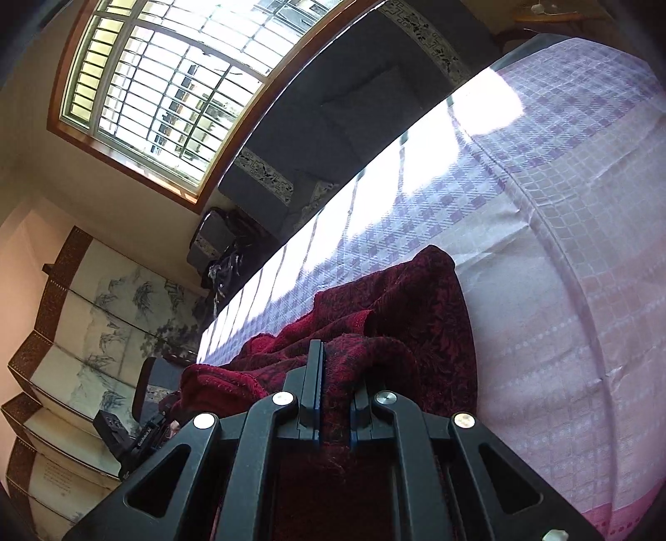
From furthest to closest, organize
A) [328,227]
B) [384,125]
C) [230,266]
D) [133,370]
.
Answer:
[133,370] > [230,266] > [384,125] > [328,227]

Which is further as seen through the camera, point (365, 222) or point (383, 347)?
point (365, 222)

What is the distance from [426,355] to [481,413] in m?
0.054

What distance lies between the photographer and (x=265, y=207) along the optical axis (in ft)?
4.362

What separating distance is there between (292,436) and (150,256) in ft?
7.380

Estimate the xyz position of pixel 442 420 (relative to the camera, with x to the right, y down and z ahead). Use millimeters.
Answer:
(36, 45, 70)

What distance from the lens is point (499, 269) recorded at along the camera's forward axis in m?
0.154

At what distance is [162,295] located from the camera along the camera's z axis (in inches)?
71.62

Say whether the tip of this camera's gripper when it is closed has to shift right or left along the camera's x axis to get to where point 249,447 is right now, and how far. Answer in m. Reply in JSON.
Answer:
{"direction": "left", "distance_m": 0.023}

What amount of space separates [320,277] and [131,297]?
2066 mm

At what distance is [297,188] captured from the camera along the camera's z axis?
1216mm

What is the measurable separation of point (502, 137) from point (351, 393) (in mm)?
271

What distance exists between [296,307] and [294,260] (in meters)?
0.112

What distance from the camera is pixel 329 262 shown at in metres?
0.350

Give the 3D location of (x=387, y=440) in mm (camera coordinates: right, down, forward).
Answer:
(16, 47, 65)

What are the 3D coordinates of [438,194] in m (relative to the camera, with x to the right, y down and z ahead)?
(0.109, -0.090, 0.237)

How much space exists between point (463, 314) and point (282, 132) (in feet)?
3.835

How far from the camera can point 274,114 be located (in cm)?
95.9

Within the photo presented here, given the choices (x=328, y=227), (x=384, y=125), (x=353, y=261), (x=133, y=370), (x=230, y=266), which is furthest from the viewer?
(x=133, y=370)

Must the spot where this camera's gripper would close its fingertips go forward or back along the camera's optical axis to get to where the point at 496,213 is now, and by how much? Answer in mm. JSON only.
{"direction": "forward", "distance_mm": 43}

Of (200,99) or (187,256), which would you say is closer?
(200,99)

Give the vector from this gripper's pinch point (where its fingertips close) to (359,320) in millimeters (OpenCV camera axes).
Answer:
(18, -9, 55)

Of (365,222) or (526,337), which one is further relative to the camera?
(365,222)

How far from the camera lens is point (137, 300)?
1.662m

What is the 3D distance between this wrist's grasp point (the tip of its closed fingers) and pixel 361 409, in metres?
0.053

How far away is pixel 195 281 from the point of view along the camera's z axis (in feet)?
6.511

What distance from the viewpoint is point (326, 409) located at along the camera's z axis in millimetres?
83
